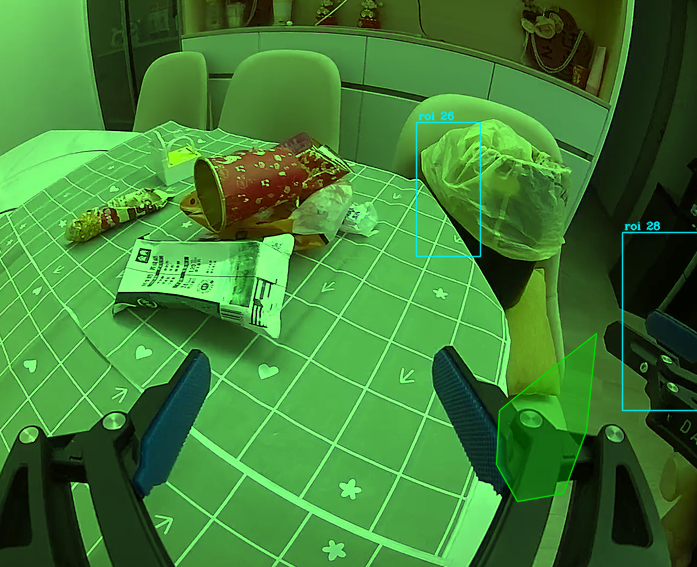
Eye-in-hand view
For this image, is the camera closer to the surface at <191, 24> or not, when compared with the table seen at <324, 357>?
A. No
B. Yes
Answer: A.
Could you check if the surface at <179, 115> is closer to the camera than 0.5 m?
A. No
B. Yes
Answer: A.
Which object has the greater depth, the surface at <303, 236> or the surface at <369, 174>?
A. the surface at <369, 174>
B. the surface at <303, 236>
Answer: A.
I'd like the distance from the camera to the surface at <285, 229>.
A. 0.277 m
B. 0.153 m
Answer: A.
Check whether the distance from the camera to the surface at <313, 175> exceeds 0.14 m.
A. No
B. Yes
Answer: B.
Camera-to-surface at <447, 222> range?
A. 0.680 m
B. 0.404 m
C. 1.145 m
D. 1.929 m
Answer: B.
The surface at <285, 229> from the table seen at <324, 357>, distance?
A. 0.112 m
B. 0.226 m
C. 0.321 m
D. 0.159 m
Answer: A.
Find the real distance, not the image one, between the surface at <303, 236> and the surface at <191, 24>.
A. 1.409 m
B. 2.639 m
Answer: A.
